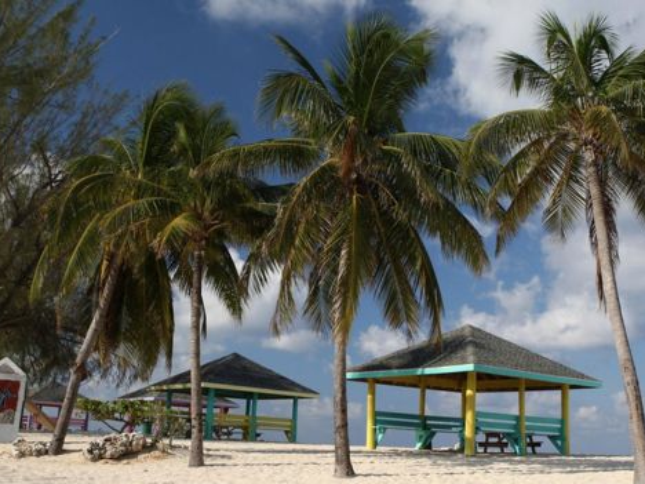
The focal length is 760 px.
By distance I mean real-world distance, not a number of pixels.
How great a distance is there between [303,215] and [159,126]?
16.2 feet

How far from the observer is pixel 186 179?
15.8 metres

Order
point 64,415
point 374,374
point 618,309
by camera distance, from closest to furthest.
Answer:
point 618,309 → point 64,415 → point 374,374

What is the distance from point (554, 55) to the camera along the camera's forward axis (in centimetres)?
1423

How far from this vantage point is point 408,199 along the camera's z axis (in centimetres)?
1447

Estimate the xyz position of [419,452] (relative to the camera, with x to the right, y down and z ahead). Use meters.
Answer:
(2.52, 5.47, 19.66)

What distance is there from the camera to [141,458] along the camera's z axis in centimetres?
1582

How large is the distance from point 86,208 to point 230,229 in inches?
146

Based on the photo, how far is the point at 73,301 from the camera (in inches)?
1019

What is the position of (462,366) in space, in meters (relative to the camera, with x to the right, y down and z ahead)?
(3.38, 3.00, 18.32)

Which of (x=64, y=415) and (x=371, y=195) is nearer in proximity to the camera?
(x=371, y=195)

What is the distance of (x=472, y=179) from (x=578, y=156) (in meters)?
2.02

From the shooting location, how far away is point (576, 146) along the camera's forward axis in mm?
13817

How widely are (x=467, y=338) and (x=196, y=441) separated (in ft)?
28.1

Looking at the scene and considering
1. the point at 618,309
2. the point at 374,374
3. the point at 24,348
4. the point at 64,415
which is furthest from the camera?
the point at 24,348

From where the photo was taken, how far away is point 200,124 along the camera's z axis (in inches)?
642

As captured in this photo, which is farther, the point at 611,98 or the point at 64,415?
the point at 64,415

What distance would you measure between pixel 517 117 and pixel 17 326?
18.9 m

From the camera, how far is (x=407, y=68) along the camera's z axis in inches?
548

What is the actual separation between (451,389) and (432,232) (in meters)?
10.6

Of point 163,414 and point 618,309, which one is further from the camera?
point 163,414

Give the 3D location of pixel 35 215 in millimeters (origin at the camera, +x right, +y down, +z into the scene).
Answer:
(-8970, -818, 23803)

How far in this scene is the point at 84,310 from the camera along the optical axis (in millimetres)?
24915
